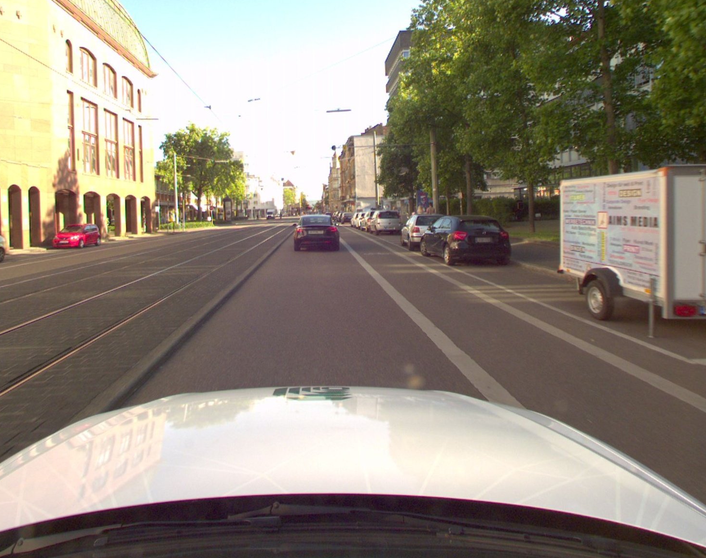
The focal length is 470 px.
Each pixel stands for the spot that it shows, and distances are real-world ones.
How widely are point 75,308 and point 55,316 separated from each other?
0.52 meters

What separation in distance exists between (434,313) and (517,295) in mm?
2358

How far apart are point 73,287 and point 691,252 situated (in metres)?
11.0

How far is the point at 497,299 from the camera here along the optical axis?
8762 mm

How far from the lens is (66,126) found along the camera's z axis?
94.4ft

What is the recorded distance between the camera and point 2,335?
611 cm

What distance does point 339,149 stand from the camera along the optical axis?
30.3 metres

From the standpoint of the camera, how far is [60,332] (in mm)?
6083

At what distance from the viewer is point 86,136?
31.6m

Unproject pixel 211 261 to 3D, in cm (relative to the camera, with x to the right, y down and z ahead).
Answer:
(-475, -56, 1522)

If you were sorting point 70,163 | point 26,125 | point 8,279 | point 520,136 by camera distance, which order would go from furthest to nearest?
point 70,163 → point 26,125 → point 520,136 → point 8,279

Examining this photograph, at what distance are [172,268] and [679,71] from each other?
13804 millimetres

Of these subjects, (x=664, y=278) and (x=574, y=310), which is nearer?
(x=664, y=278)

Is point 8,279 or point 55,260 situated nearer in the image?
point 8,279

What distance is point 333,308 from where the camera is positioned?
7.85 metres

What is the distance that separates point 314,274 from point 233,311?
4.59 meters

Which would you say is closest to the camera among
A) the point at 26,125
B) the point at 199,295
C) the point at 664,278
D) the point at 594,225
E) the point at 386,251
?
the point at 664,278

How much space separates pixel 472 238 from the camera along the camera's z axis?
13.5 m

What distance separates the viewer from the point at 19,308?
306 inches

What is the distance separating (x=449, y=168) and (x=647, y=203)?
25727 mm

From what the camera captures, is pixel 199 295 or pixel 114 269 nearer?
pixel 199 295

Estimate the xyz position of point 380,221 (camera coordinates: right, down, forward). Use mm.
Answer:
(1669, -3709, 30141)

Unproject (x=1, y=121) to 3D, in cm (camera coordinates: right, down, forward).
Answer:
(-2049, -892, 2434)
